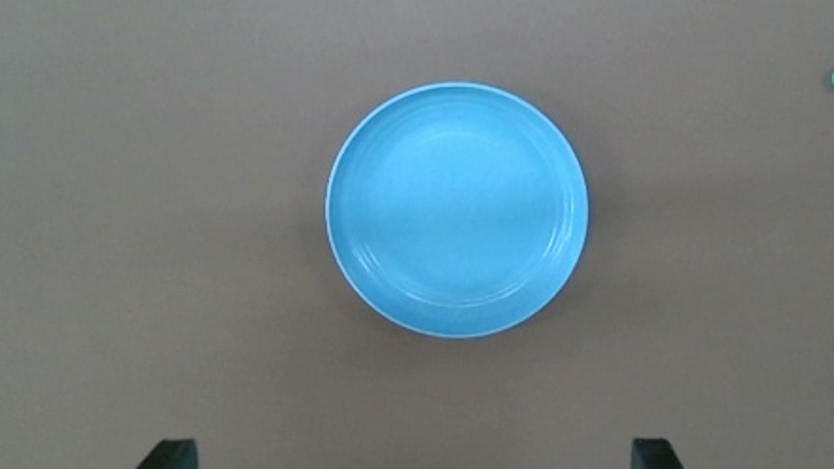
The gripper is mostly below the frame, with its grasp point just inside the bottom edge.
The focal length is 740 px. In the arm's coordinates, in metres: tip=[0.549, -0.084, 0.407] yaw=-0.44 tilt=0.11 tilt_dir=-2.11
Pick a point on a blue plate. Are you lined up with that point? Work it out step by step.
Blue plate: pixel (458, 210)
Spot straight below the gripper: (456, 155)
Gap right in the image: about 0.002 m
Gap up in the image: about -0.043 m
Image right, in the arm's axes = (cos(yaw), sin(yaw)) = (cos(-0.44), sin(-0.44)) = (0.905, -0.426)
Image up, in the arm's axes = (-sin(yaw), cos(yaw)) = (0.426, 0.905)
Move = gap right * image right + gap up * image up = 0.002 * (0.905, -0.426) + (-0.043) * (0.426, 0.905) = (-0.017, -0.040) m
New position = tip + move = (0.549, -0.084) + (-0.017, -0.040) = (0.532, -0.124) m
Distance to move = sqrt((-0.017)^2 + (-0.040)^2) = 0.043 m
Lined up (within 0.02 m)? 0.043 >= 0.02, so no
